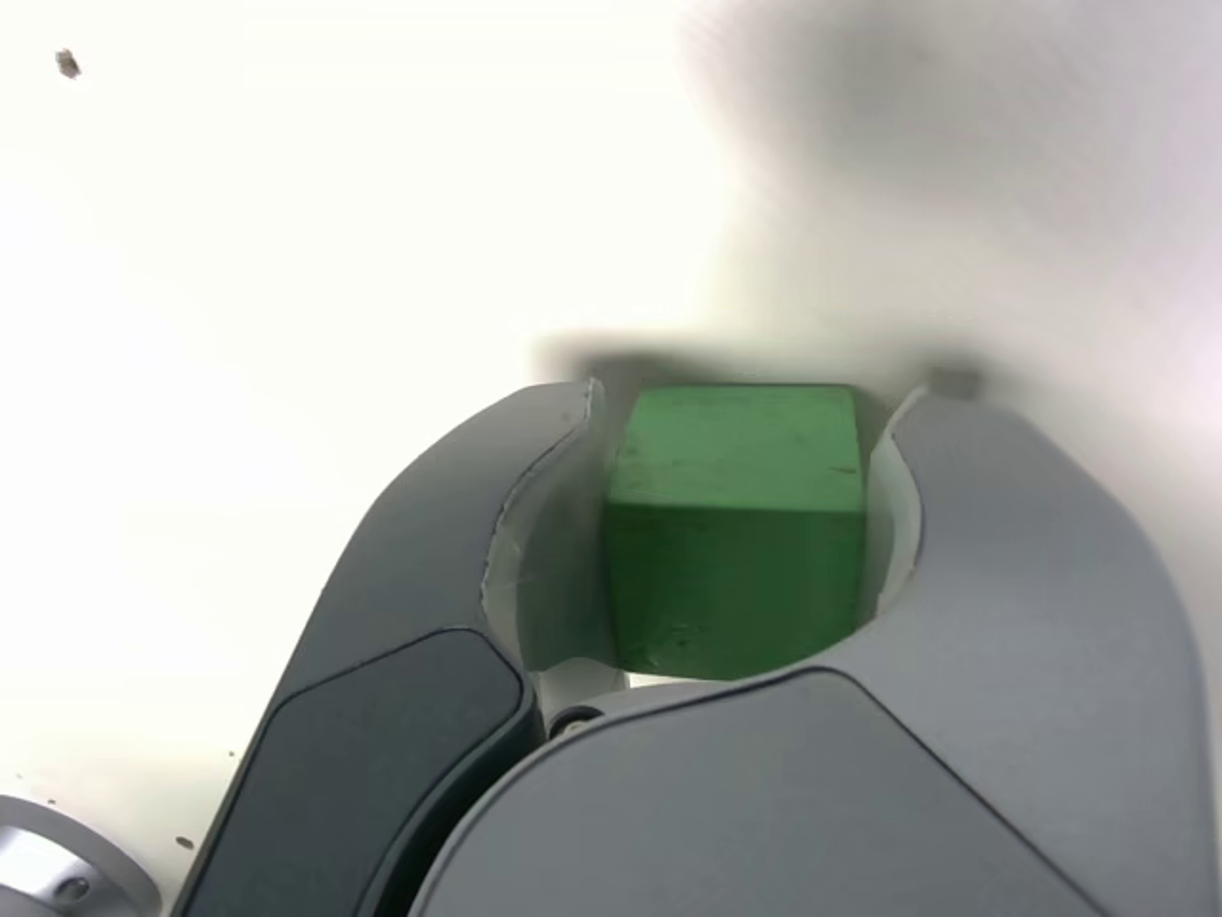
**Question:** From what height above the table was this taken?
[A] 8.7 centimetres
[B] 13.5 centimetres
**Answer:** [B] 13.5 centimetres

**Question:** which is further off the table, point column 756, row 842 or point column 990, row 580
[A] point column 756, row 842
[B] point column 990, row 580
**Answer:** [A] point column 756, row 842

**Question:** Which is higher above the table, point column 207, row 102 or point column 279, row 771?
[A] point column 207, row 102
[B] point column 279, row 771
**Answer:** [B] point column 279, row 771

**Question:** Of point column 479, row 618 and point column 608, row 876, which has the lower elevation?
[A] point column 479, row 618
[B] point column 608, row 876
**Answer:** [A] point column 479, row 618

